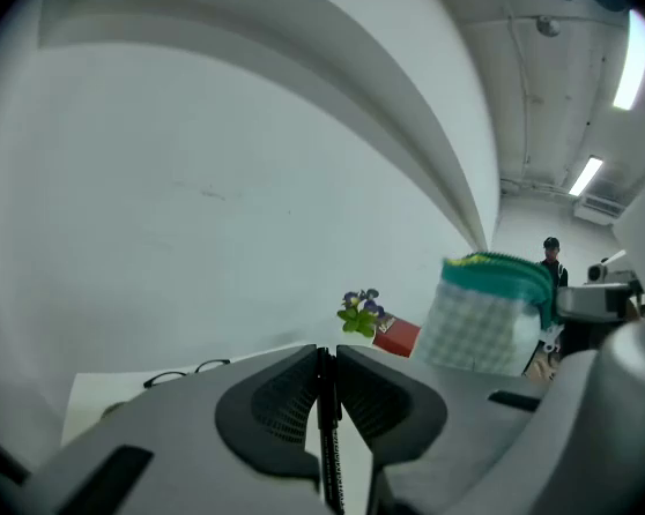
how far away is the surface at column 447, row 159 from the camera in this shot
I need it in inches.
The surface at column 447, row 159 sits about 25.6in away.

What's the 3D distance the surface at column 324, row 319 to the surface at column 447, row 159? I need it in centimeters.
88.7cm or so.

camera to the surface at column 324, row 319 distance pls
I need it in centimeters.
I'd say 56.4cm.

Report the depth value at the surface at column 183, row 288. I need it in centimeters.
30.9cm, roughly.

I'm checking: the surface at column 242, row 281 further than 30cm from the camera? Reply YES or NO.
YES.

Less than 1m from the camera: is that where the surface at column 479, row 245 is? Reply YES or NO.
NO.

